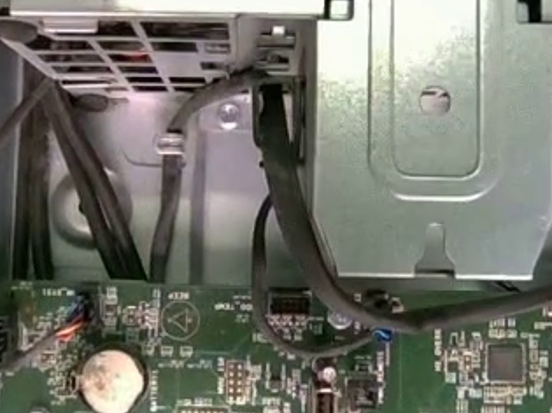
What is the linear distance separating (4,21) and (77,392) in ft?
0.384

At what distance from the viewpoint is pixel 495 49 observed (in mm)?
143

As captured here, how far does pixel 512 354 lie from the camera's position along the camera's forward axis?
223 mm

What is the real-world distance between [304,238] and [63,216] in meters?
0.116

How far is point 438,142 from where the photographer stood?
0.142 meters

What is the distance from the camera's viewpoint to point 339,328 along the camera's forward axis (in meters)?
0.221

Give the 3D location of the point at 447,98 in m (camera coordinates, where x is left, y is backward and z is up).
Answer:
(-0.035, -0.143, 0.022)

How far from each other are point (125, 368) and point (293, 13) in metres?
0.123

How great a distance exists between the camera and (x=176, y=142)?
0.232 meters

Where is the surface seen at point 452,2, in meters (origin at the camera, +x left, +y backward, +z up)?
(-0.036, -0.143, 0.042)

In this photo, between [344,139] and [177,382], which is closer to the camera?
[344,139]

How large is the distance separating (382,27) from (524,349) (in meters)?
0.128

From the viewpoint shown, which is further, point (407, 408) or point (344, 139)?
point (407, 408)

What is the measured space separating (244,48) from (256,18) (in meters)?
0.024

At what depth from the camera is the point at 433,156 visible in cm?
14.2

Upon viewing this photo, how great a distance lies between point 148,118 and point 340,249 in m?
0.119

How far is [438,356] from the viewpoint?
0.223 meters

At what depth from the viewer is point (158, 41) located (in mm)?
164

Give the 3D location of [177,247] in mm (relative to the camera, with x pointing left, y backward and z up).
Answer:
(34, -235, -14)

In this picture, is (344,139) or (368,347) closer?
(344,139)

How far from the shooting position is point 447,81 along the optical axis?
142 mm
